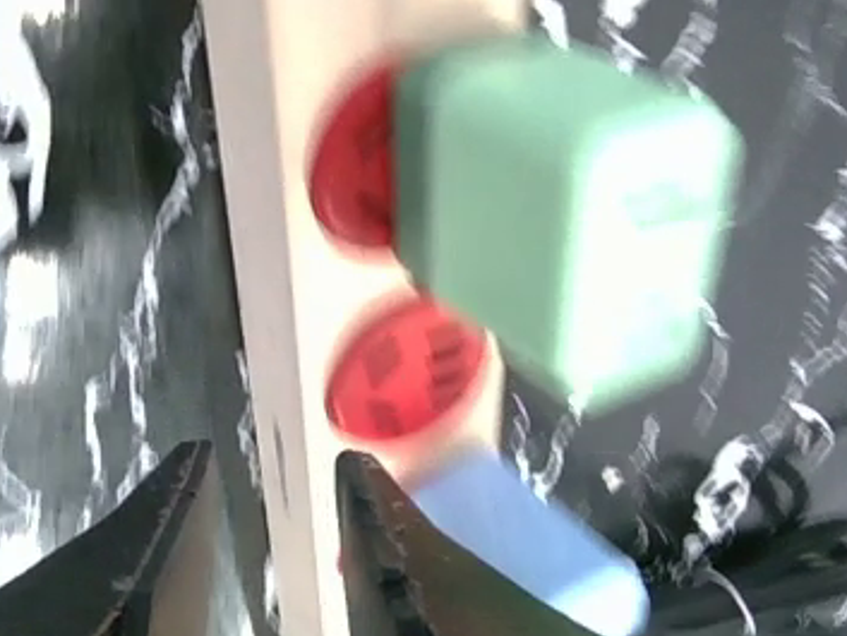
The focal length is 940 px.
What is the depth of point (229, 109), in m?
0.160
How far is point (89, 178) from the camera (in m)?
0.166
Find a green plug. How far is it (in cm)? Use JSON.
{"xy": [565, 181], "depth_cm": 11.5}
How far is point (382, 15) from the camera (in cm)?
14.1
